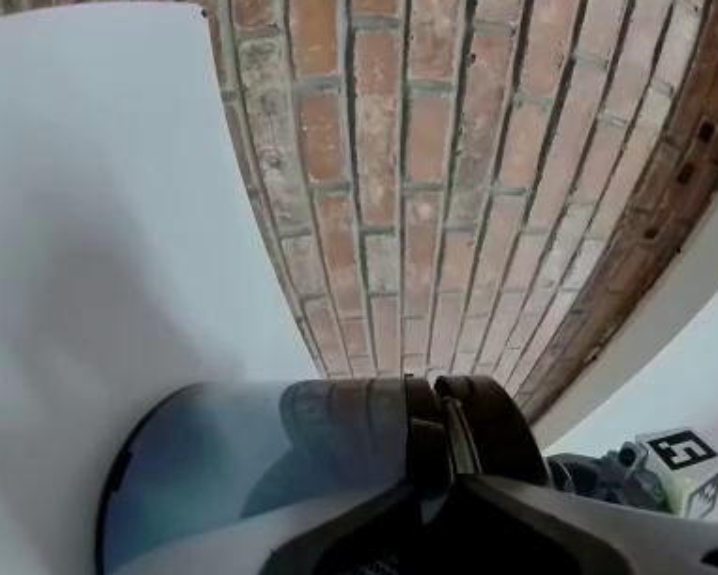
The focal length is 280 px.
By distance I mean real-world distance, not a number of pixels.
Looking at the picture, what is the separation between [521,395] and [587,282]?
1.480 feet

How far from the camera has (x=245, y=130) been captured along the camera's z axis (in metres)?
0.32

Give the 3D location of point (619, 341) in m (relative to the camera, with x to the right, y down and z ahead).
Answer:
(0.555, 0.098, 0.446)

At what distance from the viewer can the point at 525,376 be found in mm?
632

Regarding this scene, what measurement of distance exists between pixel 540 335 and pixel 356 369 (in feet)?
1.37

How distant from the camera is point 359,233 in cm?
40.3

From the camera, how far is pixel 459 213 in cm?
36.8

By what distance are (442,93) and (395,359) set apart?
0.49m

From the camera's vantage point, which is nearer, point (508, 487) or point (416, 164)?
point (508, 487)

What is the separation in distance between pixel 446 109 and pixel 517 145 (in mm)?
96

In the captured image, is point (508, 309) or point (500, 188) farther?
point (508, 309)

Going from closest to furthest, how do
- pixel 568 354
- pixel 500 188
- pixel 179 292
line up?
pixel 179 292 → pixel 500 188 → pixel 568 354

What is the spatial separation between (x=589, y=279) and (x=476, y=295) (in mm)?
217

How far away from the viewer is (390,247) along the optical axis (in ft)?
1.36

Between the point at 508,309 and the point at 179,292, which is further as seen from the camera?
the point at 508,309

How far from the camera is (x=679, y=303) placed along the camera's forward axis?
11.60 inches

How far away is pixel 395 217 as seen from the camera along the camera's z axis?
1.255 feet

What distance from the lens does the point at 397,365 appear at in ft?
2.01

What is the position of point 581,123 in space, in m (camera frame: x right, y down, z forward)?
(0.250, -0.215, 0.262)

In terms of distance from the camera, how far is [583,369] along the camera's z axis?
0.58 m

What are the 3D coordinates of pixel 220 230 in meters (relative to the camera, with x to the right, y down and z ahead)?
(-0.146, -0.062, 0.306)

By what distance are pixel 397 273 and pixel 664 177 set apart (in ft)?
1.46

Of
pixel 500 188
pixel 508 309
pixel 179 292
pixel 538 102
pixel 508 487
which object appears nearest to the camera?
pixel 508 487
